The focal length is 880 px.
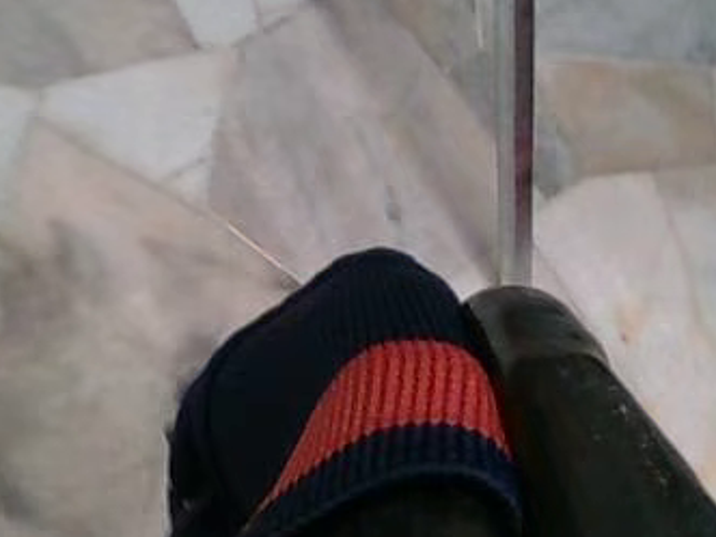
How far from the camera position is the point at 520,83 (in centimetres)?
64.3

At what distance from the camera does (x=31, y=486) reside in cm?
65.6

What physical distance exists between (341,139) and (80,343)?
309 mm

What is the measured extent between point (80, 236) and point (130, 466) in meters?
0.211

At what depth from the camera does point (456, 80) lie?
0.892 meters

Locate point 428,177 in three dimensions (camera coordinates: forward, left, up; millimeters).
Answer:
(839, -65, 83)

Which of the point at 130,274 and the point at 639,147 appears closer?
the point at 130,274

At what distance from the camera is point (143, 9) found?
872 millimetres

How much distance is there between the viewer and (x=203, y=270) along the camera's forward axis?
0.762 metres

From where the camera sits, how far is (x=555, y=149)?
2.880 feet

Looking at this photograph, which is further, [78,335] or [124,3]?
[124,3]

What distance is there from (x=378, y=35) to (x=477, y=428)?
0.874 meters

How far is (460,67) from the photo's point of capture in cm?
89.9

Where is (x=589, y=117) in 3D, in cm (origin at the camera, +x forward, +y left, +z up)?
(90.1, -23.0, 14.8)

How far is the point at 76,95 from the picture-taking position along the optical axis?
2.690 feet

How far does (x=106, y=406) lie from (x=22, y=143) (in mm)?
263

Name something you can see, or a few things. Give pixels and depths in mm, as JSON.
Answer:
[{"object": "marble floor", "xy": [11, 272], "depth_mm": 733}, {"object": "rack leg", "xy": [516, 80], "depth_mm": 641}]
